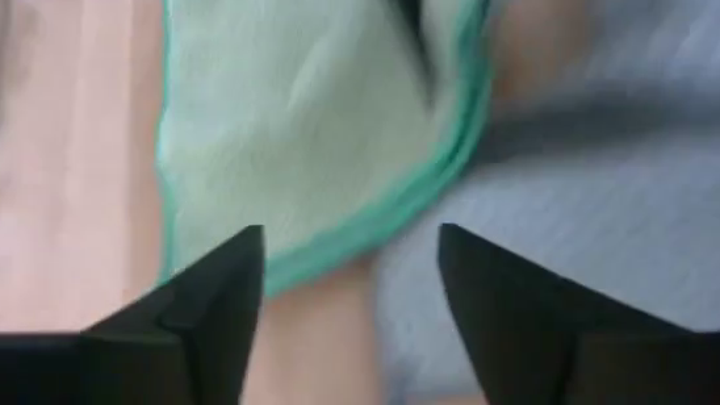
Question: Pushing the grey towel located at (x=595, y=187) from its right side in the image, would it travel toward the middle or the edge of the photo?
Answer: The middle

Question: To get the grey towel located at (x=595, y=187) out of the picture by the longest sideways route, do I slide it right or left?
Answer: Left

